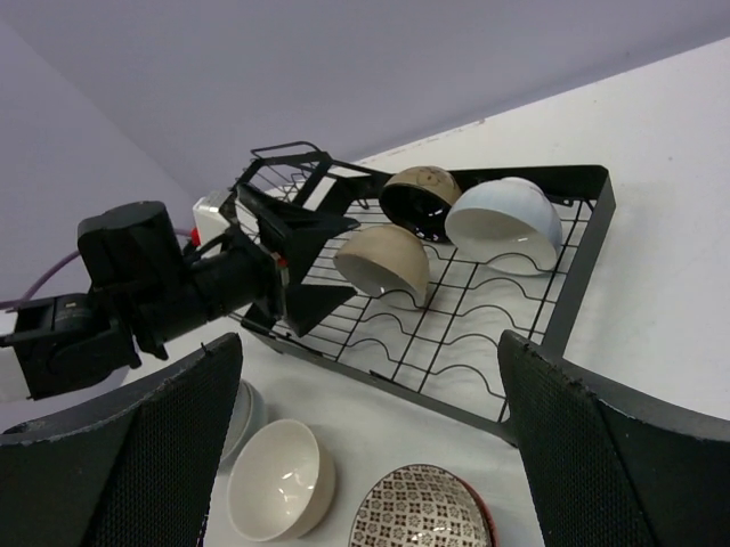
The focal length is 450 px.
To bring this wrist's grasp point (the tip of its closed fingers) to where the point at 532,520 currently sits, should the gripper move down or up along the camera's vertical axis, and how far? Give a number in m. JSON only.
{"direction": "down", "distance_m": 0.175}

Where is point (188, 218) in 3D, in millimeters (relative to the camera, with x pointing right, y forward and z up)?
(-441, 1063, 148)

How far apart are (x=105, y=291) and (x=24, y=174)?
62.9 centimetres

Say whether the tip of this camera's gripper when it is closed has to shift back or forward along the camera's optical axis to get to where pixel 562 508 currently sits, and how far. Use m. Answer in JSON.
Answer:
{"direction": "back", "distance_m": 0.051}

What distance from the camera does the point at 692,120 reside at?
0.51 meters

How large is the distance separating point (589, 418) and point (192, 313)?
36.1cm

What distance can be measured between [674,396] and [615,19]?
0.50 metres

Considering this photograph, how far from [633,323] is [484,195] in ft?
0.59

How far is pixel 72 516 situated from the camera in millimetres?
65

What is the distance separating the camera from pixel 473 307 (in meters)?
0.49

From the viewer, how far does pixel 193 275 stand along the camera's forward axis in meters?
0.39

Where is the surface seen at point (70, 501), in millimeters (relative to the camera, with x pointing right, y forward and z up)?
(-44, 65, -32)

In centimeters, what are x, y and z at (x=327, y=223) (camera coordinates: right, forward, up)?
(-4.2, 41.0, 5.2)

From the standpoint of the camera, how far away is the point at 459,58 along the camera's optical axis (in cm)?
66.9

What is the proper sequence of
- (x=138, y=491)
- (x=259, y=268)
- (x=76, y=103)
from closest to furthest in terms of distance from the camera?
1. (x=138, y=491)
2. (x=259, y=268)
3. (x=76, y=103)

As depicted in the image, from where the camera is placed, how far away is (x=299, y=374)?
594mm

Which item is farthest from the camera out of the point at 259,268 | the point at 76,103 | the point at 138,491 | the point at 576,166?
the point at 76,103

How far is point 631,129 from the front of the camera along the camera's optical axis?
21.41 inches

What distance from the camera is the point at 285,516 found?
461mm

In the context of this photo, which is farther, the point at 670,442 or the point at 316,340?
the point at 316,340

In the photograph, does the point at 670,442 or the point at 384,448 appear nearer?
the point at 670,442

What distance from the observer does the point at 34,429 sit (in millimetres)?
73

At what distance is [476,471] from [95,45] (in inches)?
36.12

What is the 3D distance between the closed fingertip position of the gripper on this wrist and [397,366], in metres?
0.36

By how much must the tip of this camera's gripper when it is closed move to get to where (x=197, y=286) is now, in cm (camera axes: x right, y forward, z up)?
(-15.1, 23.9, 1.3)

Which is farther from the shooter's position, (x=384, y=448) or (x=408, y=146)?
(x=408, y=146)

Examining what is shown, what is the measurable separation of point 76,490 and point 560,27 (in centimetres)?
72.0
